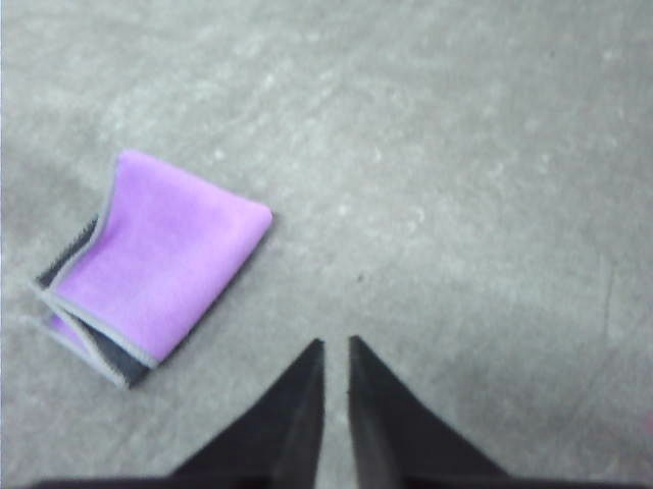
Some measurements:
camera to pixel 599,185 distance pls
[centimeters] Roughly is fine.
28 centimeters
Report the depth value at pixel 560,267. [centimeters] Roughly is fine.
26 centimeters
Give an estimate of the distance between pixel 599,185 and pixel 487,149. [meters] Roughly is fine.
0.07 meters
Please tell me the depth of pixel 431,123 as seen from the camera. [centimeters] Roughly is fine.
34 centimeters
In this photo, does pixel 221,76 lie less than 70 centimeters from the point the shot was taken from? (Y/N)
Y
